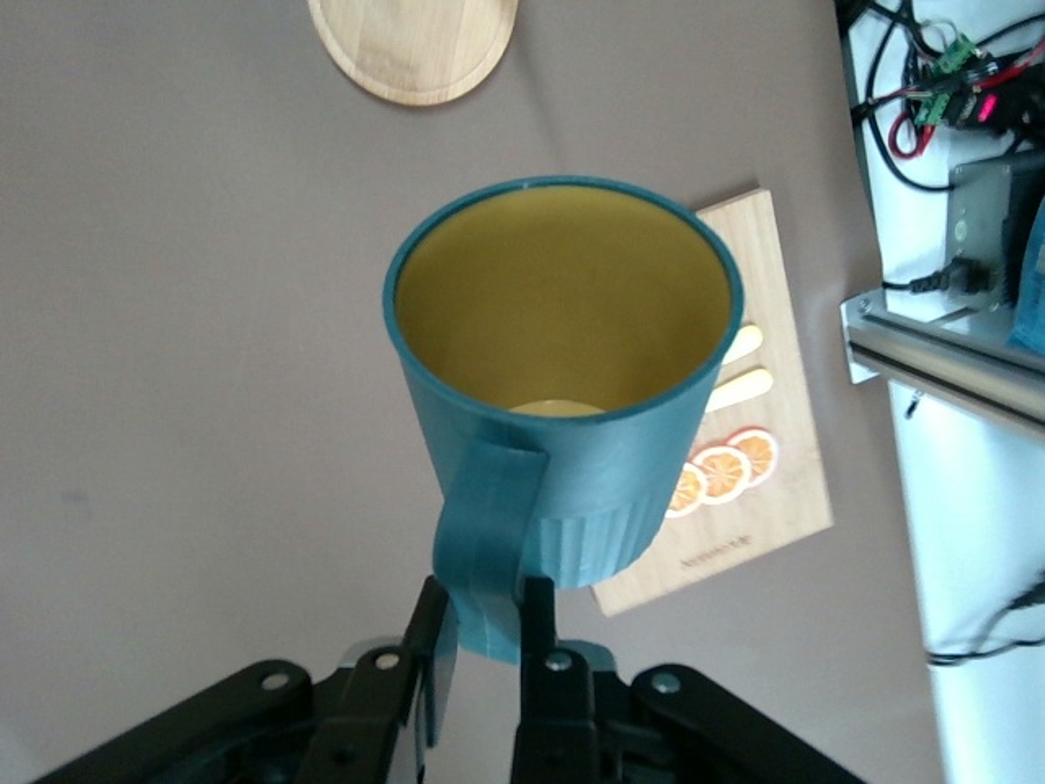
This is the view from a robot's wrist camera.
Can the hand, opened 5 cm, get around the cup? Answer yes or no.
no
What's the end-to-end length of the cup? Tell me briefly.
About 10.7 cm, I think.
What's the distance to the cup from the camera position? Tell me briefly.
21.7 cm.
